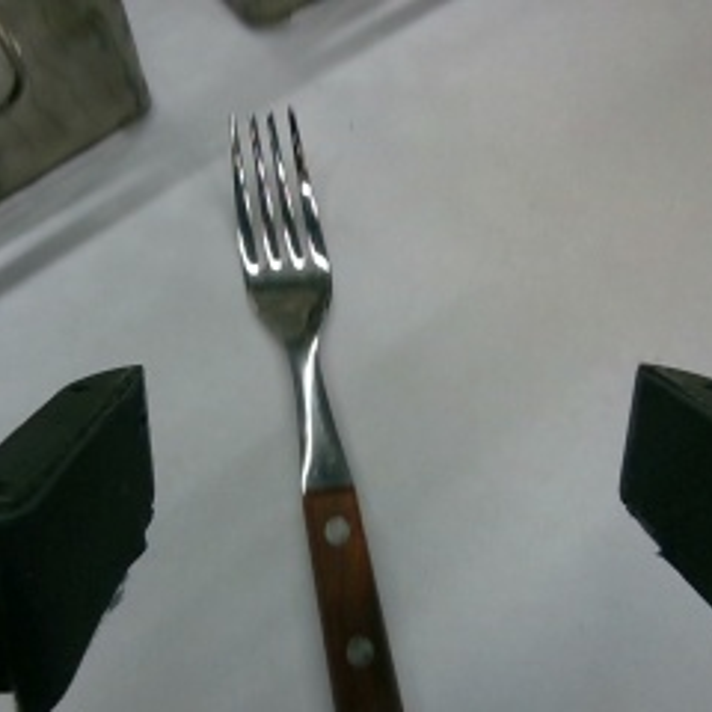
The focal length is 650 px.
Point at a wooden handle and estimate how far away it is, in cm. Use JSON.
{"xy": [363, 686], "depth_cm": 14.0}
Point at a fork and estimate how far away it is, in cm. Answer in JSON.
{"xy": [289, 277], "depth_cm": 18.1}
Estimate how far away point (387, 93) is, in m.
0.208
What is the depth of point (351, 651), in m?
0.143
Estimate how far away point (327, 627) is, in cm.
14.4
